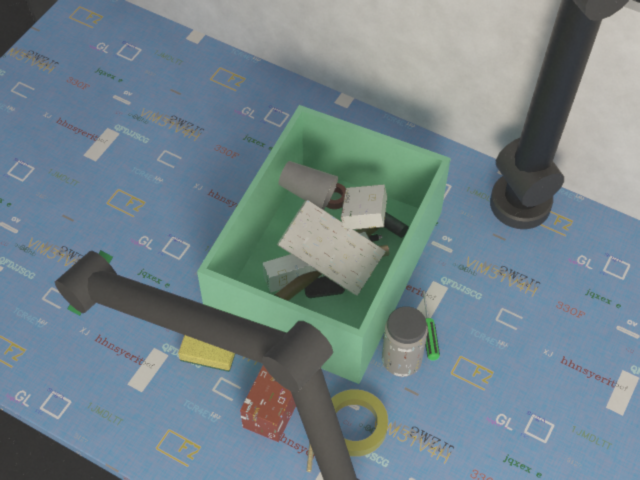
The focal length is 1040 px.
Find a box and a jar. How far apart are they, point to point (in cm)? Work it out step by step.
Box: at (364, 207), depth ≈ 182.9 cm
Jar: at (404, 341), depth ≈ 171.1 cm
Gap across the image ≈ 23.2 cm
Depth gap = 182.9 − 171.1 = 11.8 cm
Straight-line distance = √(gap across the image² + depth gap²) = √(23.2² + 11.8²) = 26.0 cm
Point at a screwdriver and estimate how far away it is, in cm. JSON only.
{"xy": [432, 336], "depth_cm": 183.8}
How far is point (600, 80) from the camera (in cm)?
178.6
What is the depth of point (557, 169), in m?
1.89
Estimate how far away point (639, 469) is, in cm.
172.6
